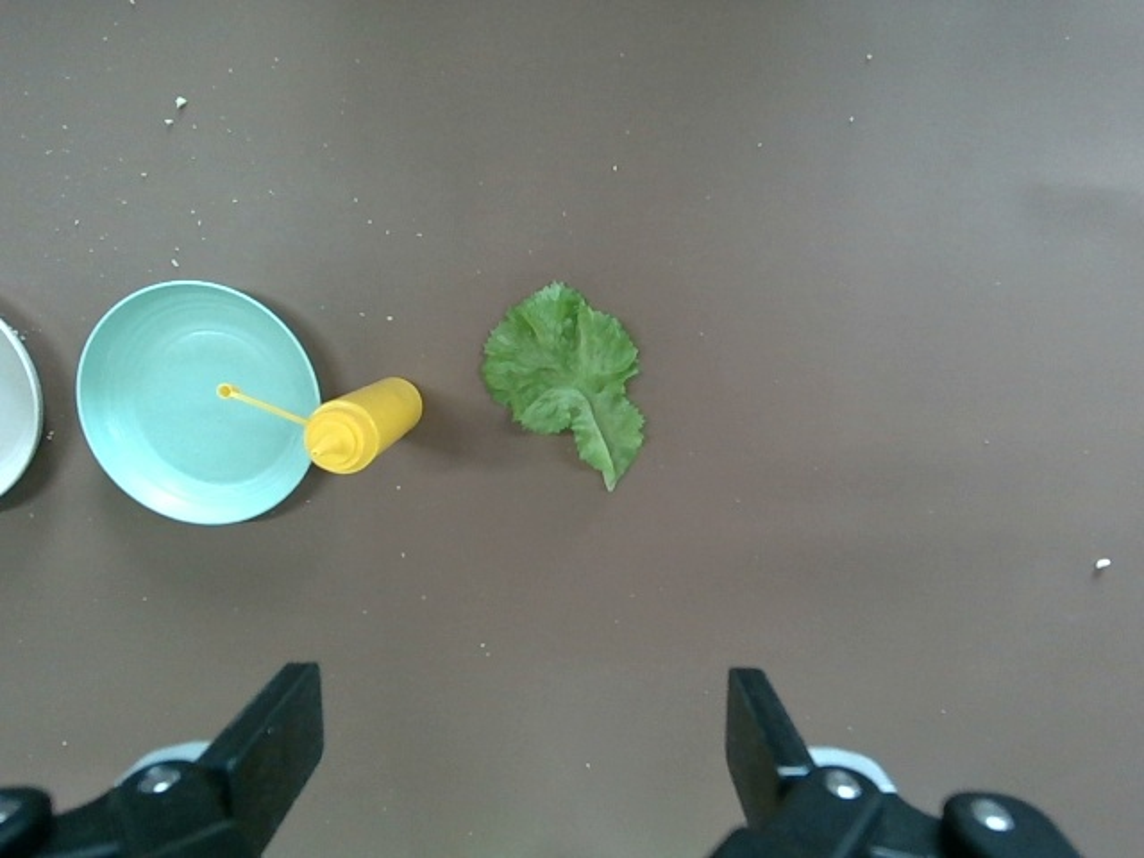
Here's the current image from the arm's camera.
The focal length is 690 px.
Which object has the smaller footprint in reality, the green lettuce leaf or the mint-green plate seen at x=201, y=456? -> The green lettuce leaf
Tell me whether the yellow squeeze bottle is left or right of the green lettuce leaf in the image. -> Left
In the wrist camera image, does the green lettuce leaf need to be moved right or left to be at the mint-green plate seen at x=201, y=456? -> Left
